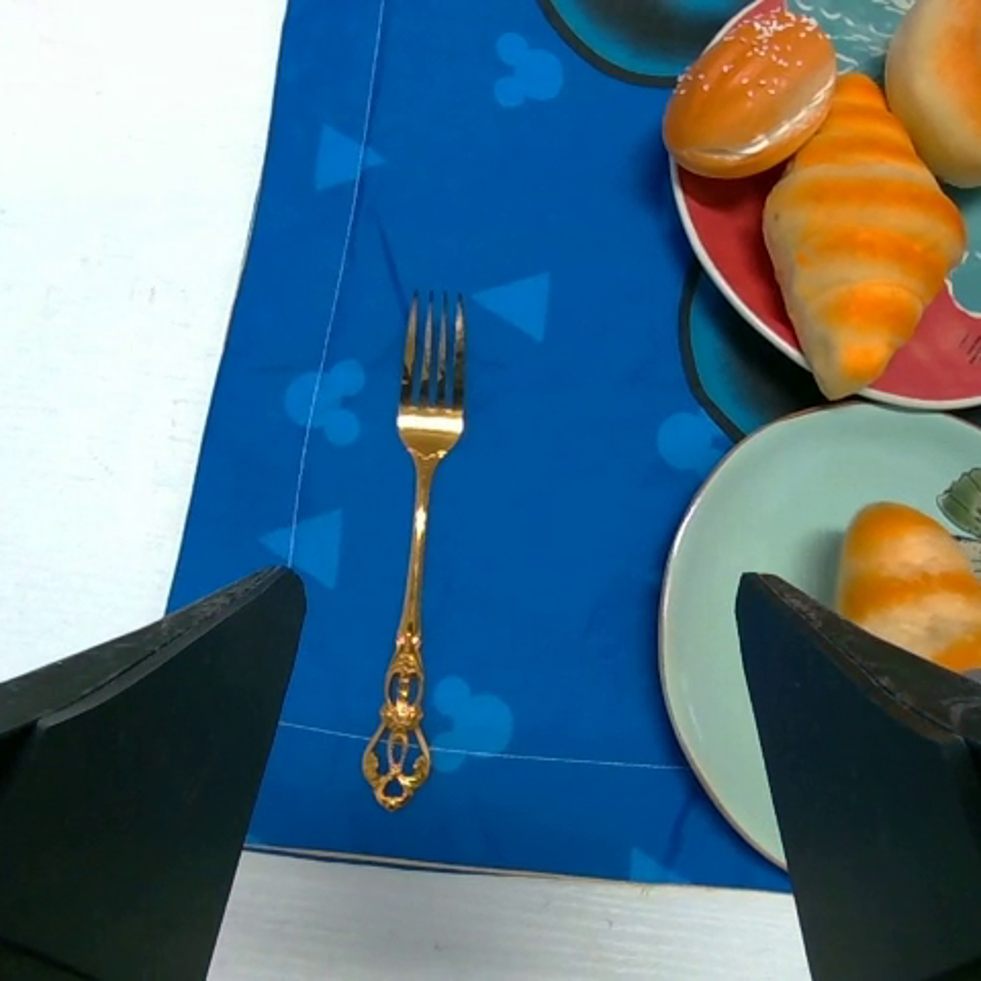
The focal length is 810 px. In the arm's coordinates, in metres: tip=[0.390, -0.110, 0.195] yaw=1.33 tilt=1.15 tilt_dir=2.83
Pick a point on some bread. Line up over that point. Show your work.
Bread: pixel (861, 225)
Going straight down, the gripper lands at: (469, 653)
Offset right in the image ≈ 0.146 m
Offset up in the image ≈ 0.160 m
Image right, in the arm's axes = (cos(yaw), sin(yaw)) = (cos(1.33), sin(1.33)) = (0.238, 0.971)
Image up, in the arm's axes = (-sin(yaw), cos(yaw)) = (-0.971, 0.238)
Move = offset right × image right + offset up × image up = 0.146 × (0.238, 0.971) + 0.160 × (-0.971, 0.238) = (-0.121, 0.180) m
Goal = tip + move = (0.390, -0.110) + (-0.121, 0.180) = (0.269, 0.070) m
Length of the move = √((-0.121)² + 0.180²) = 0.217 m
Lined up before the move (within 0.02 m)? 0.217 ≥ 0.02, so no
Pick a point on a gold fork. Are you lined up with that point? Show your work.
Gold fork: pixel (430, 417)
Going straight down, the gripper lands at: (469, 653)
Offset right in the image ≈ -0.018 m
Offset up in the image ≈ 0.095 m
Image right, in the arm's axes = (cos(yaw), sin(yaw)) = (cos(1.33), sin(1.33)) = (0.238, 0.971)
Image up, in the arm's axes = (-sin(yaw), cos(yaw)) = (-0.971, 0.238)
Move = offset right × image right + offset up × image up = -0.018 × (0.238, 0.971) + 0.095 × (-0.971, 0.238) = (-0.097, 0.005) m
Goal = tip + move = (0.390, -0.110) + (-0.097, 0.005) = (0.293, -0.105) m
Length of the move = √((-0.097)² + 0.005²) = 0.097 m
Lined up (within 0.02 m)? 0.097 ≥ 0.02, so no
